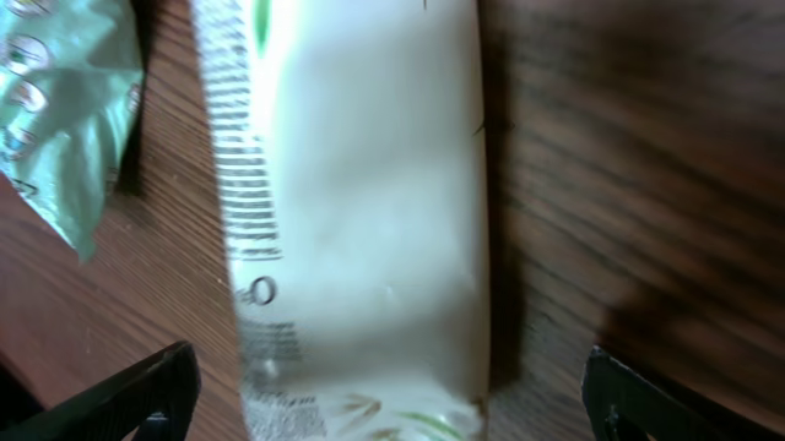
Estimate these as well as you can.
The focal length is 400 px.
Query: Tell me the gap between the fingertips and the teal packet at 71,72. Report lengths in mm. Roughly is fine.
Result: 140
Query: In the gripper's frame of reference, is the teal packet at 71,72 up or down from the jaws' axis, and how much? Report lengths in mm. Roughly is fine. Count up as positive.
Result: 61
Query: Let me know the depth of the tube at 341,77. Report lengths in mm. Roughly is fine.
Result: 69
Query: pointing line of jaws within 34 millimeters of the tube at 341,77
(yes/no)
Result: No
